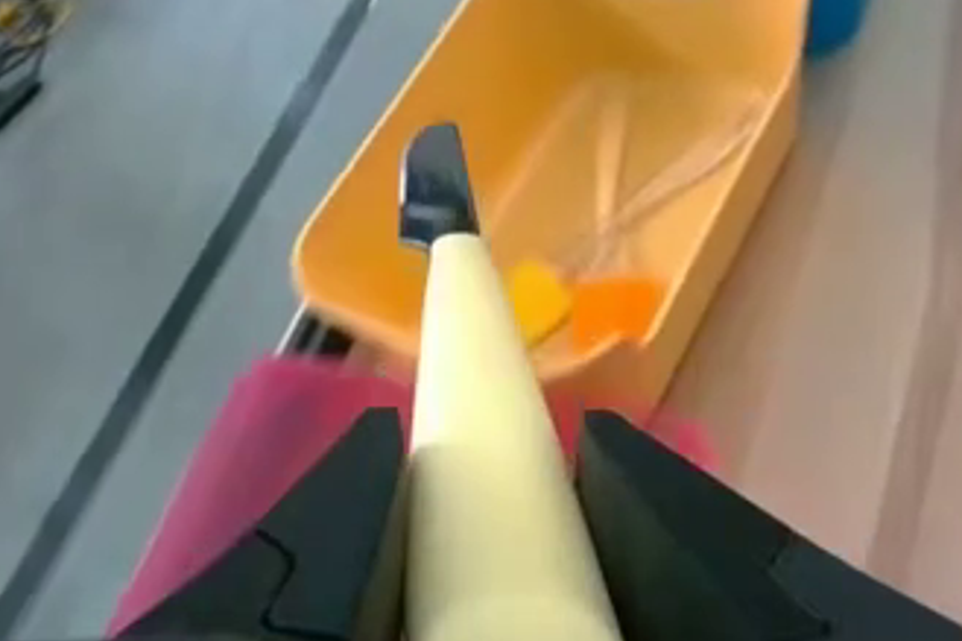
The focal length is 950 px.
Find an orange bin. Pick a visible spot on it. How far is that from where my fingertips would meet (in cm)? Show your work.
Where the fingertips would meet: at (493, 452), depth ~ 11.0 cm
Orange bin: at (609, 68), depth ~ 45.3 cm
Ahead = object depth - fingertip depth = 45.3 - 11.0 = 34.3 cm
Right of the fingertips ~ 8.7 cm
Down from the fingertips ~ -12.3 cm
Distance = sqrt(ahead**2 + right**2 + down**2) = sqrt(34.3**2 + 8.7**2 + (-12.3)**2) = 37.5 cm
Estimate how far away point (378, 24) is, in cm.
213.8
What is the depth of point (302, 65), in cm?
218.3
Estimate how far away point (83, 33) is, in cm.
279.0
